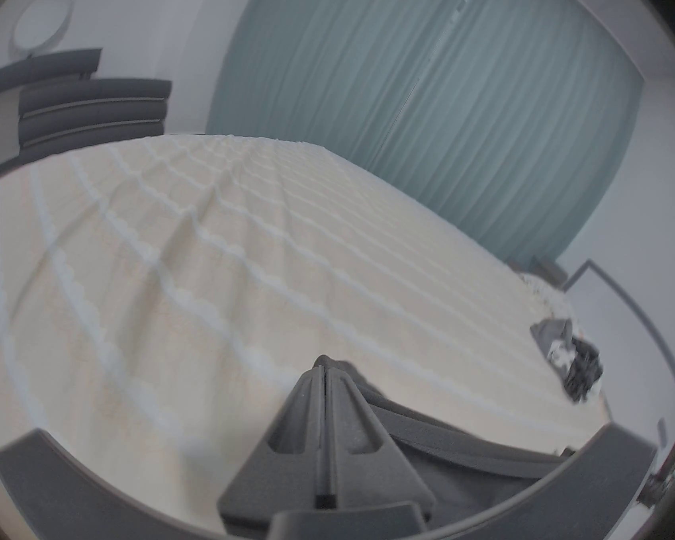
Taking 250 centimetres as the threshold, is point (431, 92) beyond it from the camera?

No.

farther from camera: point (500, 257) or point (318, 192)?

point (500, 257)

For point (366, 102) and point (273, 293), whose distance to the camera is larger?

point (366, 102)

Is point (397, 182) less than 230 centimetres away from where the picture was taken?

Yes.

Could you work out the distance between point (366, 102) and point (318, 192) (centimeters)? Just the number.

120.3

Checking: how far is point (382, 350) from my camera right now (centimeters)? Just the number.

20.8

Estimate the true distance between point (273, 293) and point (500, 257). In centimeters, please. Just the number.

187.9

